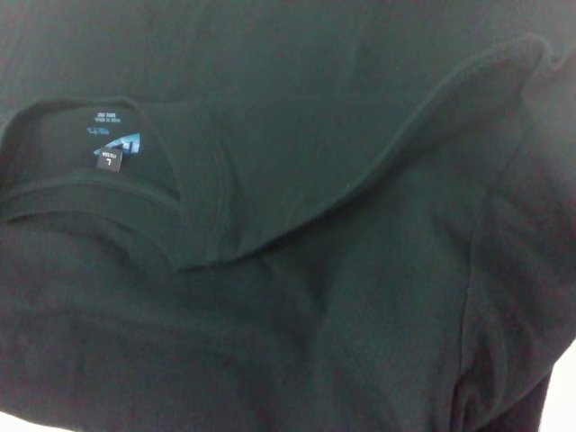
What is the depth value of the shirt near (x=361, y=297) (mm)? 233
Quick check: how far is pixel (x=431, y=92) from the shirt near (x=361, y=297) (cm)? 10.3
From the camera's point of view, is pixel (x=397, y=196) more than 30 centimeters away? No
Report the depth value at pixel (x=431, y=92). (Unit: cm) 25.9
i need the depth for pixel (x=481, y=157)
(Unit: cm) 24.2
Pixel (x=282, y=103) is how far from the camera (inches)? 11.7
